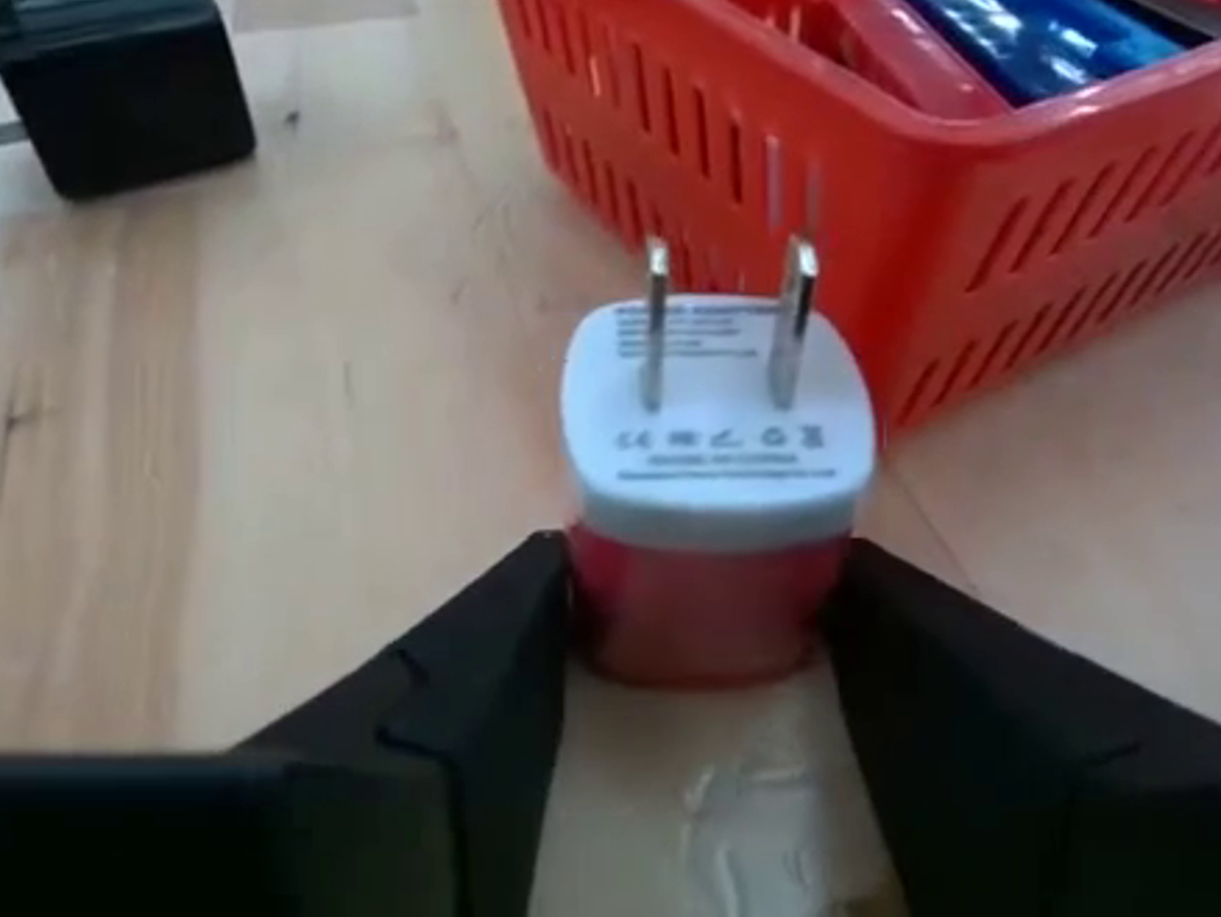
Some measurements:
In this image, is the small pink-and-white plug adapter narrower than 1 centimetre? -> no
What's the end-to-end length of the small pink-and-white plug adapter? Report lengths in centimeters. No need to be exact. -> 4
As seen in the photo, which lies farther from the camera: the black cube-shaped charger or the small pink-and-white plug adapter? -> black cube-shaped charger
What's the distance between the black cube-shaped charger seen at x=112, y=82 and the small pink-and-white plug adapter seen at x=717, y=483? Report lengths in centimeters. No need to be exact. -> 13
